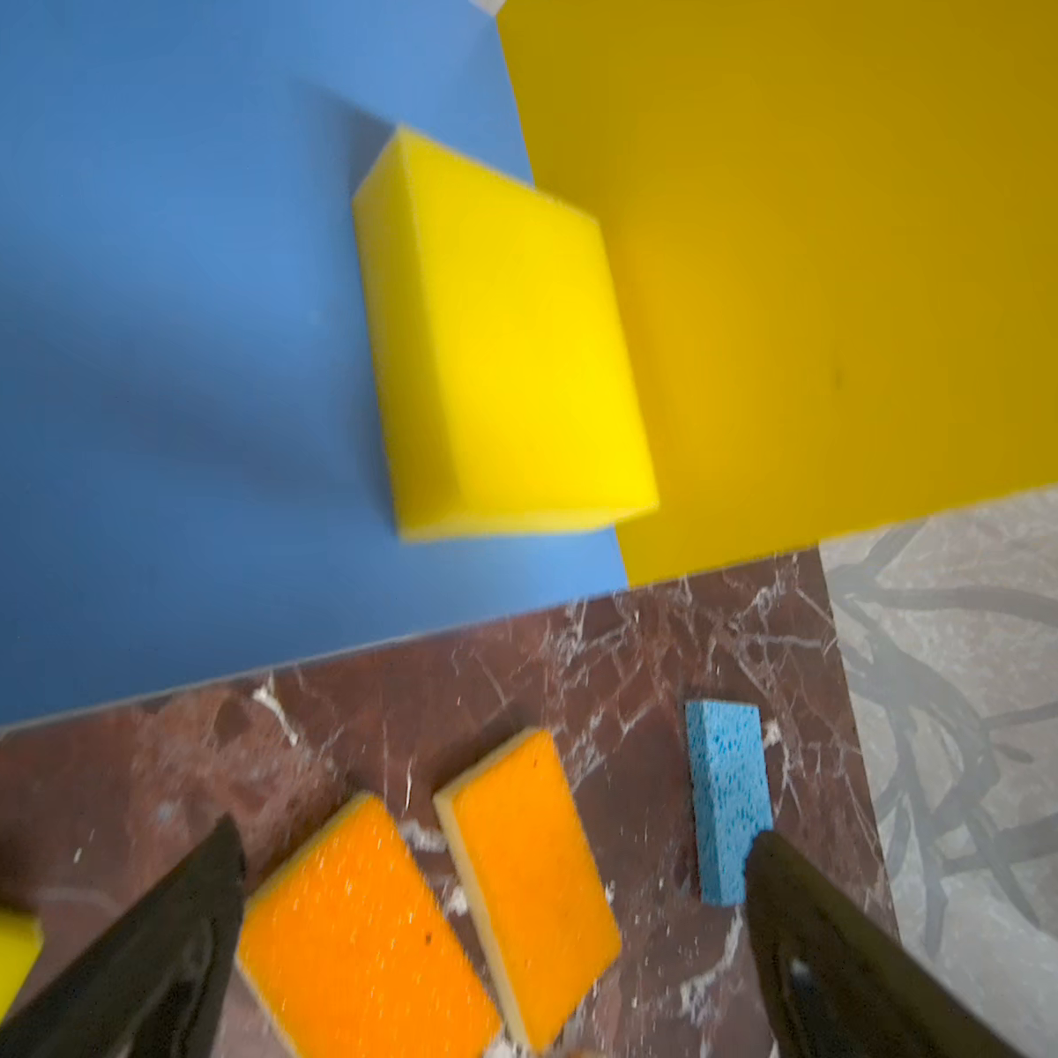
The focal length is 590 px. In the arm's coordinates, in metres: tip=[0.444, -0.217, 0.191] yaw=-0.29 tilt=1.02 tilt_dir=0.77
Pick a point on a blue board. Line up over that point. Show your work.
Blue board: pixel (17, 457)
Where the gripper would land: (187, 818)
Error right in the image ≈ -0.073 m
Error up in the image ≈ 0.059 m
Image right, in the arm's axes = (cos(yaw), sin(yaw)) = (cos(-0.29), sin(-0.29)) = (0.958, -0.286)
Image up, in the arm's axes = (-sin(yaw), cos(yaw)) = (0.286, 0.958)
Move = error right * image right + error up * image up = -0.073 * (0.958, -0.286) + 0.059 * (0.286, 0.958) = (-0.053, 0.077) m
New position = tip + move = (0.444, -0.217) + (-0.053, 0.077) = (0.391, -0.140) m
Distance to move = sqrt((-0.053)^2 + 0.077^2) = 0.093 m
Lined up before the move (within 0.02 m)? 0.093 >= 0.02, so no
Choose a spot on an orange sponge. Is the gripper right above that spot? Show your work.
Orange sponge: pixel (352, 960)
Where the gripper would land: (187, 818)
Error right in the image ≈ 0.062 m
Error up in the image ≈ -0.048 m
Image right, in the arm's axes = (cos(yaw), sin(yaw)) = (cos(-0.29), sin(-0.29)) = (0.958, -0.286)
Image up, in the arm's axes = (-sin(yaw), cos(yaw)) = (0.286, 0.958)
Move = error right * image right + error up * image up = 0.062 * (0.958, -0.286) + (-0.048) * (0.286, 0.958) = (0.046, -0.064) m
New position = tip + move = (0.444, -0.217) + (0.046, -0.064) = (0.490, -0.281) m
Distance to move = sqrt(0.046^2 + (-0.064)^2) = 0.079 m
Lined up (within 0.02 m)? 0.079 >= 0.02, so no
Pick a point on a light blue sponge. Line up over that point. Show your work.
Light blue sponge: pixel (728, 758)
Where the gripper would land: (187, 818)
Error right in the image ≈ 0.352 m
Error up in the image ≈ 0.025 m
Image right, in the arm's axes = (cos(yaw), sin(yaw)) = (cos(-0.29), sin(-0.29)) = (0.958, -0.286)
Image up, in the arm's axes = (-sin(yaw), cos(yaw)) = (0.286, 0.958)
Move = error right * image right + error up * image up = 0.352 * (0.958, -0.286) + 0.025 * (0.286, 0.958) = (0.344, -0.077) m
New position = tip + move = (0.444, -0.217) + (0.344, -0.077) = (0.788, -0.294) m
Distance to move = sqrt(0.344^2 + (-0.077)^2) = 0.353 m
Lined up before the move (within 0.02 m)? 0.353 >= 0.02, so no
